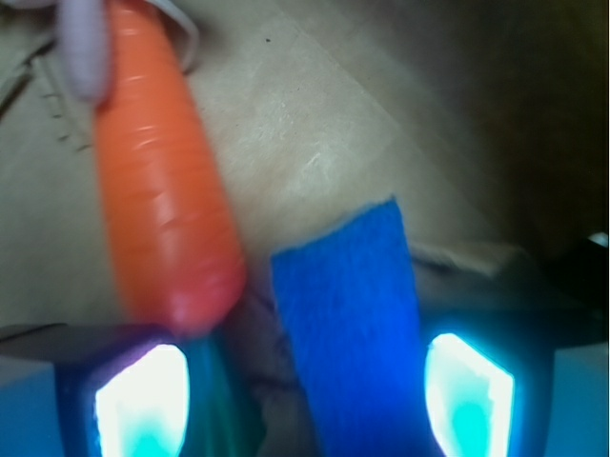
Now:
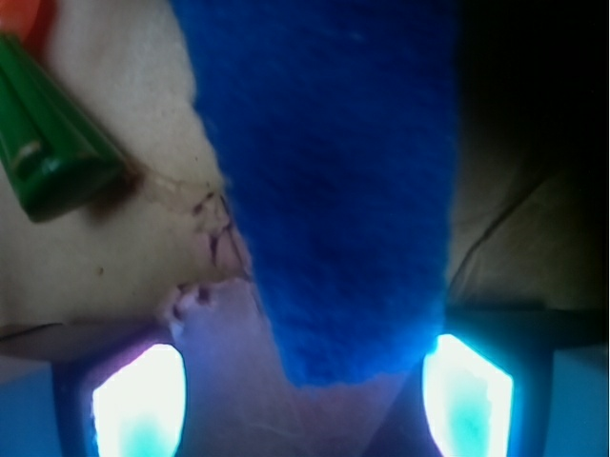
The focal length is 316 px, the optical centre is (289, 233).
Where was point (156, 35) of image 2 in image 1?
[284, 198]
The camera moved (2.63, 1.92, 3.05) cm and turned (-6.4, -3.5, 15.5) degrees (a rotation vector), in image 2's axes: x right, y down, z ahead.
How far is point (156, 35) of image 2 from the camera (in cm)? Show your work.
Same point in image 1: (284, 198)
Lens distortion: too large to triangulate
Depth by eye ≈ 5.9 cm
